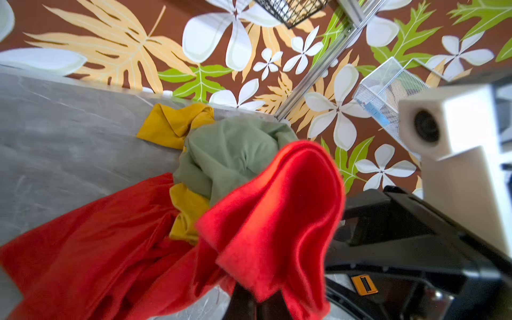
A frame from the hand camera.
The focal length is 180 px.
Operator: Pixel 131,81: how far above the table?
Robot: Its height is 0.0 centimeters.
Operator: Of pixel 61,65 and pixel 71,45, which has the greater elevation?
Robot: Pixel 71,45 is higher.
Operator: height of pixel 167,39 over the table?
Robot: Its height is 11.6 centimeters.
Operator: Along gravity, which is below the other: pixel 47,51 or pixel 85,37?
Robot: It's pixel 47,51.
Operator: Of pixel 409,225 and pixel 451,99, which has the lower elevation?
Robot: Pixel 409,225 is lower.
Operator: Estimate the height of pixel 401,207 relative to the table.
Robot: It's 26.6 centimeters up.
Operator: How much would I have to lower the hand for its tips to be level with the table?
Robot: I'd estimate 21.5 centimeters.
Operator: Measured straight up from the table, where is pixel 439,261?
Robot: Its height is 27.3 centimeters.
